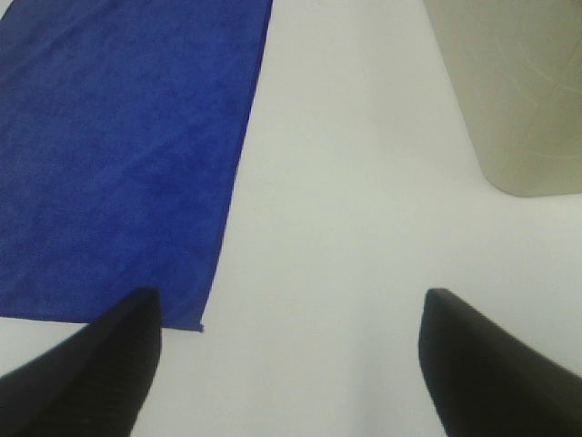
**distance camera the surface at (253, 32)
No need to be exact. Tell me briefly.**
Around 498 mm.

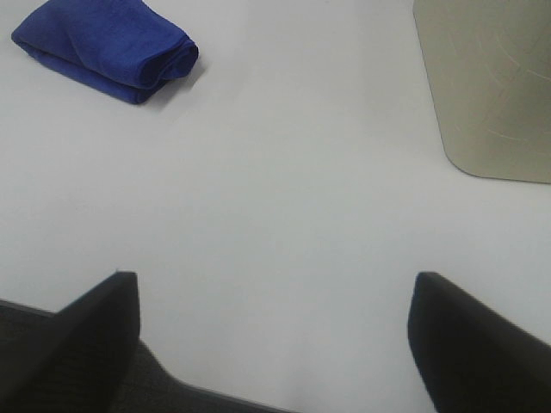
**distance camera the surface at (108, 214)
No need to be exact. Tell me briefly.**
Around 373 mm.

